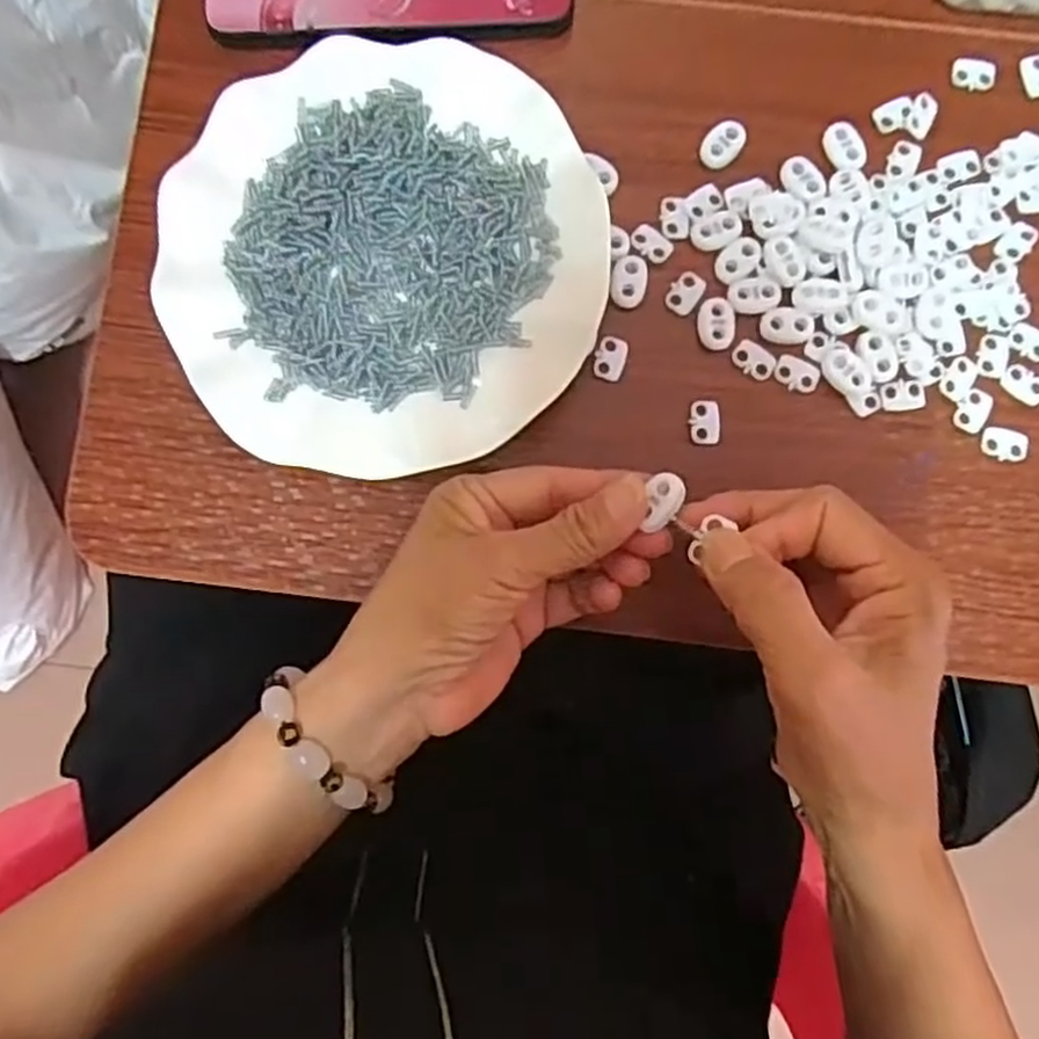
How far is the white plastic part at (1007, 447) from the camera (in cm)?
35.7
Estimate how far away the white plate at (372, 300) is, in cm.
35.3
